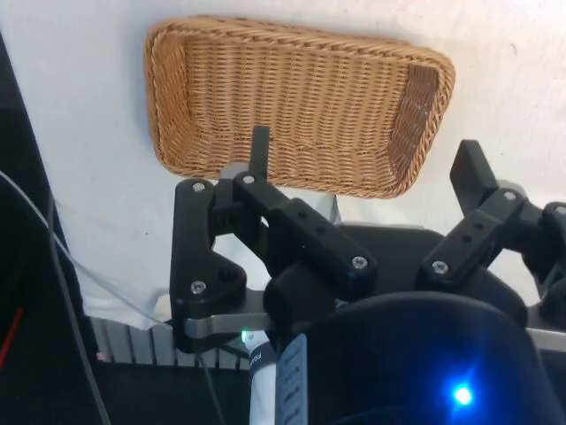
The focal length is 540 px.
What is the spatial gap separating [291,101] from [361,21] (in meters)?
0.11

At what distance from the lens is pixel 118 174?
696mm

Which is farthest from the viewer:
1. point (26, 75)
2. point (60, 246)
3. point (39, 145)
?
point (60, 246)

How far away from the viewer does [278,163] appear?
0.63 meters

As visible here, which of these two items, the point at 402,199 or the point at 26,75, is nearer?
the point at 26,75

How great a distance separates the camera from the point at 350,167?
641mm

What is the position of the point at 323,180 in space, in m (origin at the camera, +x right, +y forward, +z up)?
(0.045, 0.627, 0.049)

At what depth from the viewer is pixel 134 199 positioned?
0.73 meters

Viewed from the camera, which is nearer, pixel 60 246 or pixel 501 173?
pixel 501 173

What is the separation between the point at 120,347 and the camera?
131.0cm

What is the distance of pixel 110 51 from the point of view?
572 mm

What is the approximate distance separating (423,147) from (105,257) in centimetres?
49.9

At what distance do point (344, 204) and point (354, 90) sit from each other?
17.8 cm

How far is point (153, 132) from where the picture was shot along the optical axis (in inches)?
22.46

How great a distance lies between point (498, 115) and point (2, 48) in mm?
559

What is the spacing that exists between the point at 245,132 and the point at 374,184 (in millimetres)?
164

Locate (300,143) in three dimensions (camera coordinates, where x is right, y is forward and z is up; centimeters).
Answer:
(1.9, 64.1, 9.3)

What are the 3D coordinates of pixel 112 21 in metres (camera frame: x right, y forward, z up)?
(-0.173, 0.548, 0.202)

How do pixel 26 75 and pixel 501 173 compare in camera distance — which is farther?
pixel 501 173

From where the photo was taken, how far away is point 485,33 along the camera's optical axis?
0.55 metres

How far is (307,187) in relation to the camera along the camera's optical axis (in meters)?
0.62

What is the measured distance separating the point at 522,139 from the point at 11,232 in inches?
38.17

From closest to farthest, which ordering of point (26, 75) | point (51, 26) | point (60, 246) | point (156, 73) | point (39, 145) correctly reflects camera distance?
point (156, 73) → point (51, 26) → point (26, 75) → point (39, 145) → point (60, 246)
